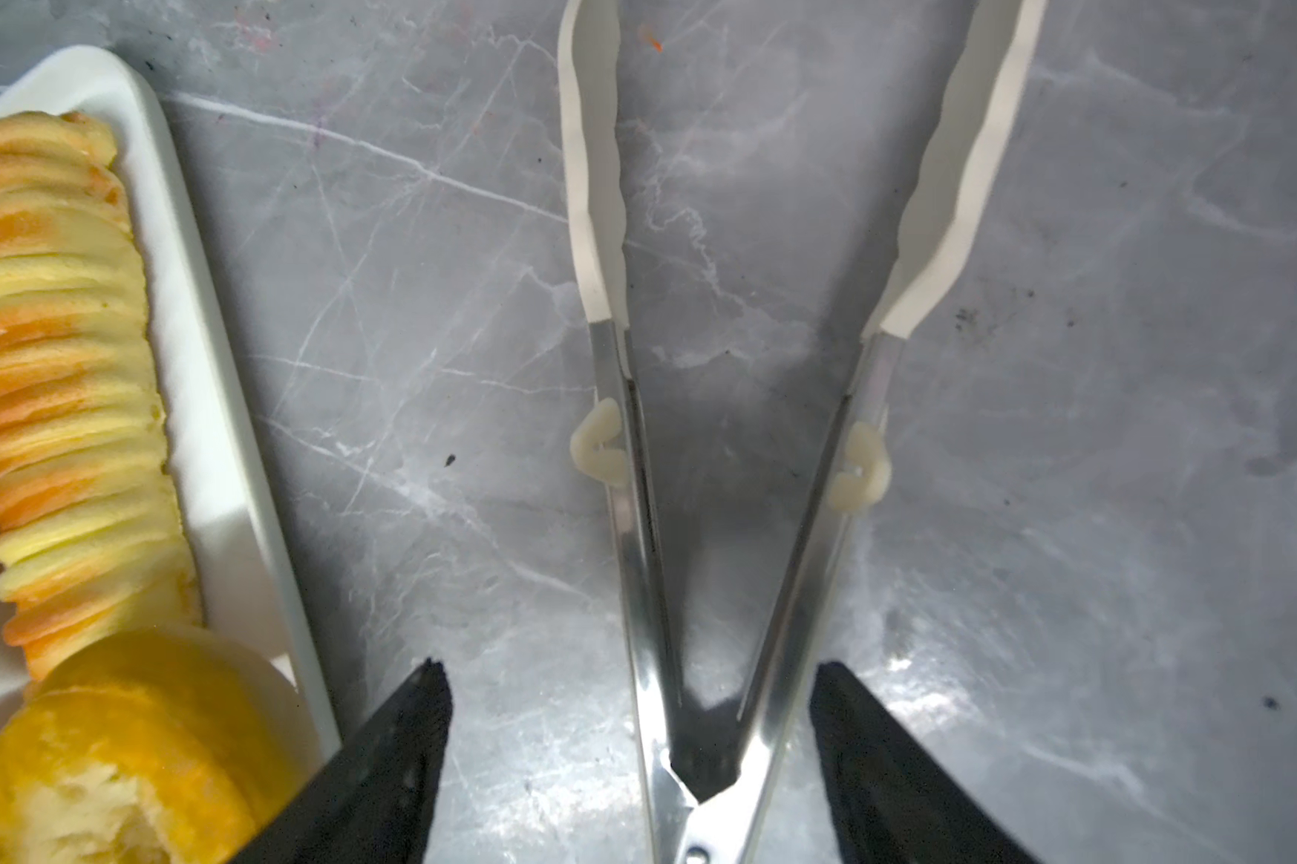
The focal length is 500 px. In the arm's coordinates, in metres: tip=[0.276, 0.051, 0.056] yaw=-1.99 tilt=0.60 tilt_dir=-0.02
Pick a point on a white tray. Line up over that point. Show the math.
White tray: at (85, 79)
Spot straight below the gripper: (655, 625)
Error right in the picture ≈ -0.211 m
Error up in the picture ≈ 0.170 m
Picture right, in the arm's axes = (cos(yaw), sin(yaw)) = (cos(-1.99), sin(-1.99)) = (-0.407, -0.913)
Picture up, in the arm's axes = (-sin(yaw), cos(yaw)) = (0.913, -0.407)
Move = error right * picture right + error up * picture up = -0.211 * (-0.407, -0.913) + 0.170 * (0.913, -0.407) = (0.241, 0.123) m
Target = tip + move = (0.276, 0.051) + (0.241, 0.123) = (0.517, 0.174) m
Distance to move = sqrt(0.241^2 + 0.123^2) = 0.271 m
Lined up to begin with (within 0.02 m)? 0.271 >= 0.02, so no
